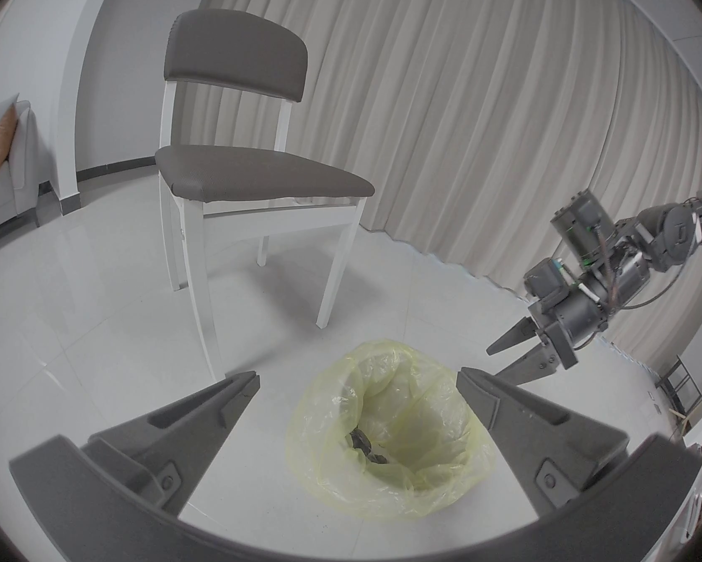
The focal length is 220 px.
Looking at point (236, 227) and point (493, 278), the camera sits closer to point (236, 227).
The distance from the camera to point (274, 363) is 2 ft.
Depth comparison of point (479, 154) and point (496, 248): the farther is point (496, 248).
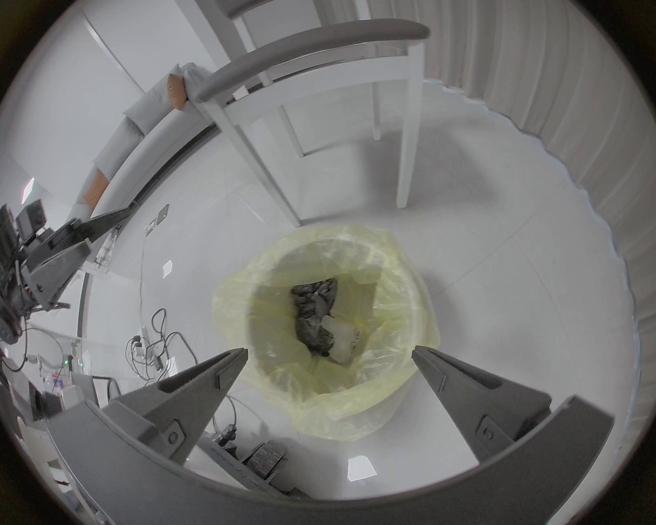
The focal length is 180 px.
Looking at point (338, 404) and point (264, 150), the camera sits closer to point (338, 404).
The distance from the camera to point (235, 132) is 1 ft.
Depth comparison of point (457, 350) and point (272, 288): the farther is point (457, 350).
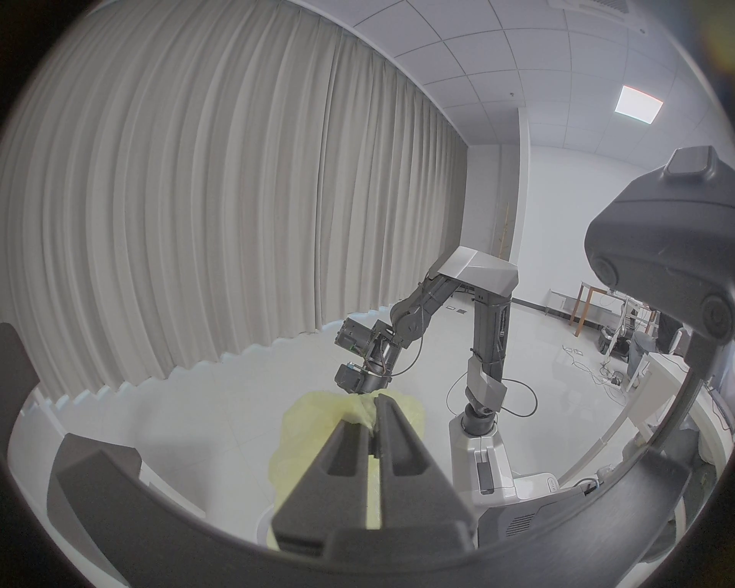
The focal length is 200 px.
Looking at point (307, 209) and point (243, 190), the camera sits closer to point (243, 190).
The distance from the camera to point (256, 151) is 3 ft.
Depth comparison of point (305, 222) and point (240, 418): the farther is point (305, 222).
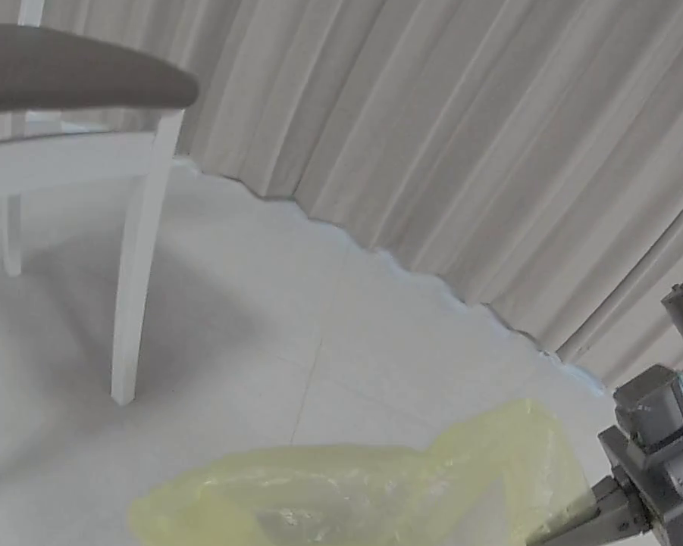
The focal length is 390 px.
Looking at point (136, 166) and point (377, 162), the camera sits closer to point (136, 166).
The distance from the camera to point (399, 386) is 3 ft.
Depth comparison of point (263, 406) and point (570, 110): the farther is point (570, 110).
